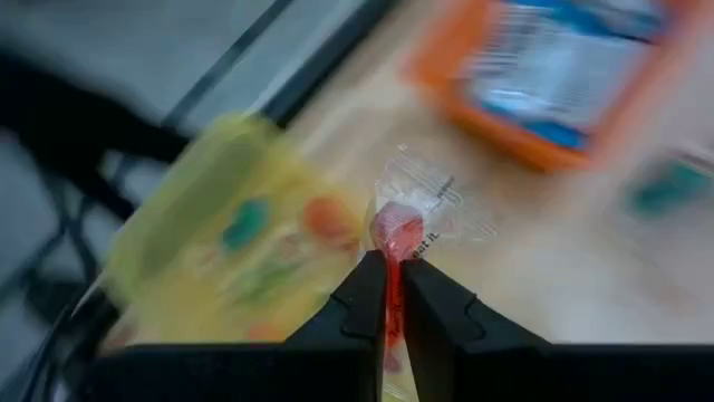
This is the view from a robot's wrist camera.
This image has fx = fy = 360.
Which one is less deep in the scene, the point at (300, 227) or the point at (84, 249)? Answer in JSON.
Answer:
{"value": "point at (300, 227)"}
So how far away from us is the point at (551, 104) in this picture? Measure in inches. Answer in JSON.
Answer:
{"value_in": 8.2}
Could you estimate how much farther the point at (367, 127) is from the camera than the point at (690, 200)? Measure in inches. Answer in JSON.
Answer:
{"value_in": 2.7}
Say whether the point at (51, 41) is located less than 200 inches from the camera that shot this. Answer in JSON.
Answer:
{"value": true}
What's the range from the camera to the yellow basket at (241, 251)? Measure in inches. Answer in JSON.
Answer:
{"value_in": 10.2}
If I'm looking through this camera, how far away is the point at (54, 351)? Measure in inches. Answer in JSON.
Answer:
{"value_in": 10.0}
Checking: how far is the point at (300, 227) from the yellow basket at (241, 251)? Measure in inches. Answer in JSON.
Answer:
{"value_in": 1.8}
